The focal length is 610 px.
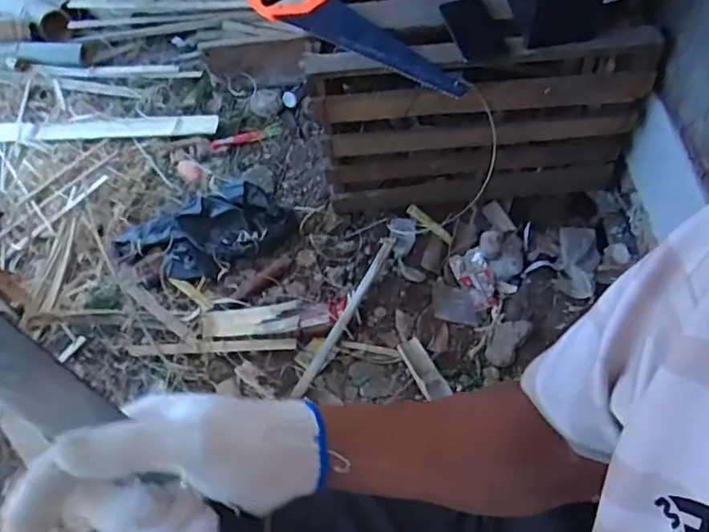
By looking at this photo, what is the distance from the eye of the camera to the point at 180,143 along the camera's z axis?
4.564 feet

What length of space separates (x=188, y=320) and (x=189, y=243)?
16.0 centimetres

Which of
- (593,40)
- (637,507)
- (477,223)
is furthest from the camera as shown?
(477,223)

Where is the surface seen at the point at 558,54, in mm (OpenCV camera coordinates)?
(327, -340, 973)

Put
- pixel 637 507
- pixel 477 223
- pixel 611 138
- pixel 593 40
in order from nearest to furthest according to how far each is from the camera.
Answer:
1. pixel 637 507
2. pixel 593 40
3. pixel 611 138
4. pixel 477 223

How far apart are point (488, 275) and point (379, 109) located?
398 millimetres

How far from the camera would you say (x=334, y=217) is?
123.4 cm

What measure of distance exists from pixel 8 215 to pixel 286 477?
1.211 m

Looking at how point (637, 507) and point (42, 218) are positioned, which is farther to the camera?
point (42, 218)

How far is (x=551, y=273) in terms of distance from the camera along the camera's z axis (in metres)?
1.199

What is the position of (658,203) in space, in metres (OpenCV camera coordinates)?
(0.570, -0.118, 1.140)

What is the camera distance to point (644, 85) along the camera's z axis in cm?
101.2

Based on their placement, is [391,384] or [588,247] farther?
[588,247]

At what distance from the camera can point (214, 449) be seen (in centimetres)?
31.9

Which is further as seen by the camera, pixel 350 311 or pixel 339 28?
pixel 350 311

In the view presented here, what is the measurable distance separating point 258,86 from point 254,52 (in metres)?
0.076

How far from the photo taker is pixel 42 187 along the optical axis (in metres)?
1.349

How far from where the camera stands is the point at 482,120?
1.055 metres

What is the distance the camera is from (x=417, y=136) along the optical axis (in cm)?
108.6

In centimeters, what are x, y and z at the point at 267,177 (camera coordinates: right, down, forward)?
(-19.2, -19.6, 134.1)

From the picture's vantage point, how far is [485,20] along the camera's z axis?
39.83 inches

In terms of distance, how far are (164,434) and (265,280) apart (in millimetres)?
871

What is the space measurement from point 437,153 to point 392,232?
0.184 m
